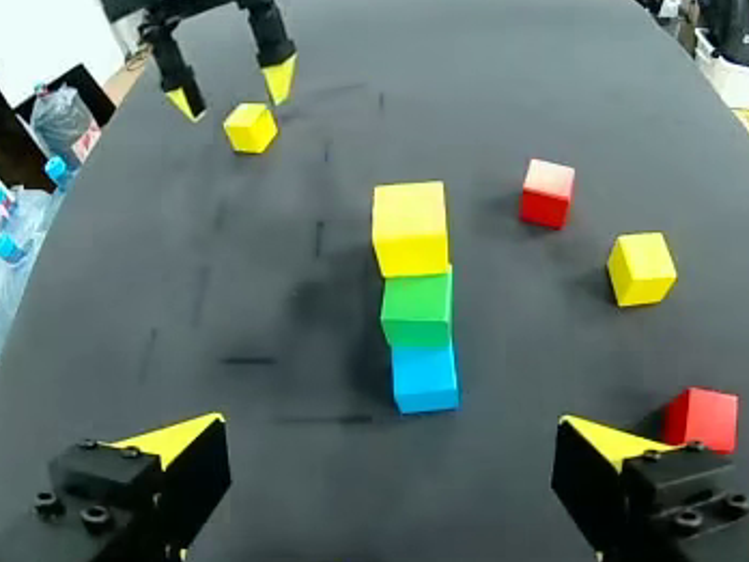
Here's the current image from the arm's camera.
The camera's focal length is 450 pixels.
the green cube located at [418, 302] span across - 0.030 m.
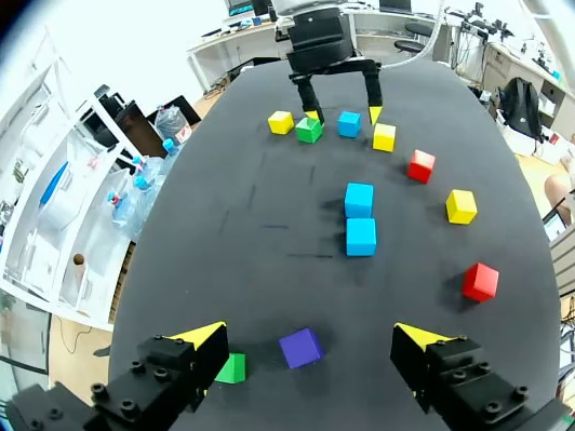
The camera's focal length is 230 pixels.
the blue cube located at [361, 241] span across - 0.030 m.
